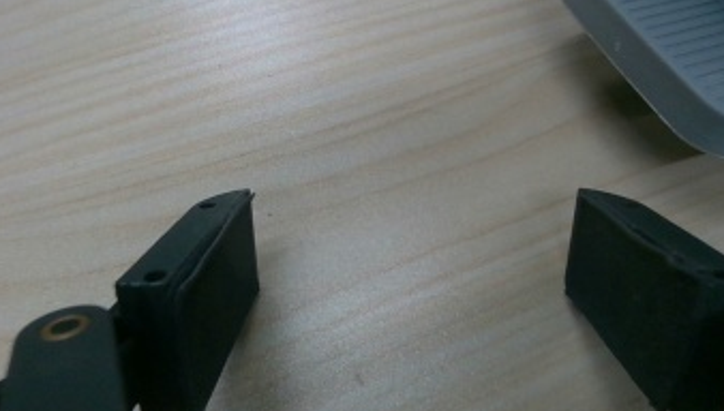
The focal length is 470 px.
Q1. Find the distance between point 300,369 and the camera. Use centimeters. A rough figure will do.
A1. 10 centimeters

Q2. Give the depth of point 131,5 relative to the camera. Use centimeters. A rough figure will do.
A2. 16 centimeters

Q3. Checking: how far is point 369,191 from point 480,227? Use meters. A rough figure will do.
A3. 0.03 meters

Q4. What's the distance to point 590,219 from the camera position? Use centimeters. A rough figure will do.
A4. 8 centimeters

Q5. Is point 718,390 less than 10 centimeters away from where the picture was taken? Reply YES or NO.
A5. YES

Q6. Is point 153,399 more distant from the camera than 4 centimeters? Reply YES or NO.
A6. YES

